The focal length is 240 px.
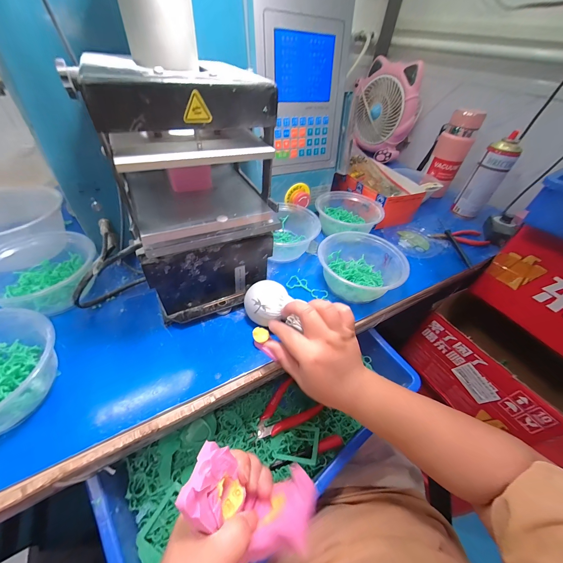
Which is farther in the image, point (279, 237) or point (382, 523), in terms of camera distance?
point (279, 237)

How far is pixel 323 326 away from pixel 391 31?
1000mm

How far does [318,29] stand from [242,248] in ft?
1.15

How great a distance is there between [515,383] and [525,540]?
30.2cm

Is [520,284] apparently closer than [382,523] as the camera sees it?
No

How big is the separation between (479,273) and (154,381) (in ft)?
2.15

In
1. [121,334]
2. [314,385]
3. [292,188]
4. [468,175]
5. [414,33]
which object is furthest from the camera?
[414,33]

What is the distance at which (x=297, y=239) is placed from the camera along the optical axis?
0.48 meters

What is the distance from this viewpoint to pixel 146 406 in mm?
262

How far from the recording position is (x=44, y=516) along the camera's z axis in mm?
328

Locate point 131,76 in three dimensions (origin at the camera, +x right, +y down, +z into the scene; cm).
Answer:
(-10.2, -13.9, 16.5)

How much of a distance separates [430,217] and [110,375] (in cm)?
69.0

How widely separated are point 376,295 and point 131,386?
13.32 inches

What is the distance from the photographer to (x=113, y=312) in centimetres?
34.4

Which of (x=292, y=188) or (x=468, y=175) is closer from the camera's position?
(x=292, y=188)

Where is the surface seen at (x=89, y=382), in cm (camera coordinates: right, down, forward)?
(-22.0, 11.5, 27.8)

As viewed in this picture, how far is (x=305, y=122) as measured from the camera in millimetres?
415

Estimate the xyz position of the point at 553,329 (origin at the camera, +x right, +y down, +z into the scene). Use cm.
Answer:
(50.5, 8.8, 44.9)

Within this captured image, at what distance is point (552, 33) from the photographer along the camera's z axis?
1.478 feet

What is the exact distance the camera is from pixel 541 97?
21.19 inches

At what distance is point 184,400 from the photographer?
0.27 metres

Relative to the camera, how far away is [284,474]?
1.074 feet

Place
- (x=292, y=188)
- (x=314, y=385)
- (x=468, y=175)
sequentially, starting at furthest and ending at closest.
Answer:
(x=468, y=175) > (x=292, y=188) > (x=314, y=385)
